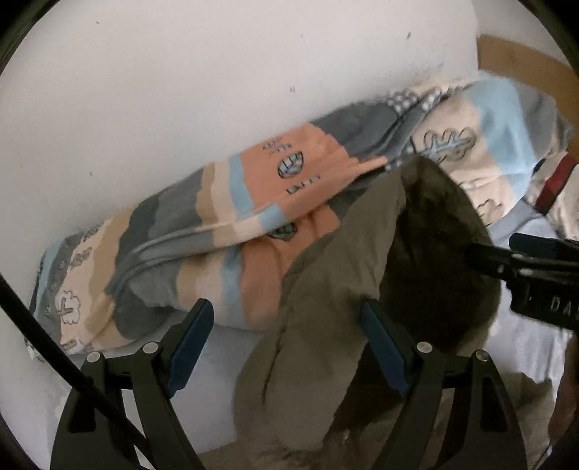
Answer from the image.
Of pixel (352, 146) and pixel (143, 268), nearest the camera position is pixel (143, 268).
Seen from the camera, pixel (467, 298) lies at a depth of 13.6cm.
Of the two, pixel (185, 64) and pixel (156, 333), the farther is pixel (185, 64).
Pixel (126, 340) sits 32.7cm from the camera.
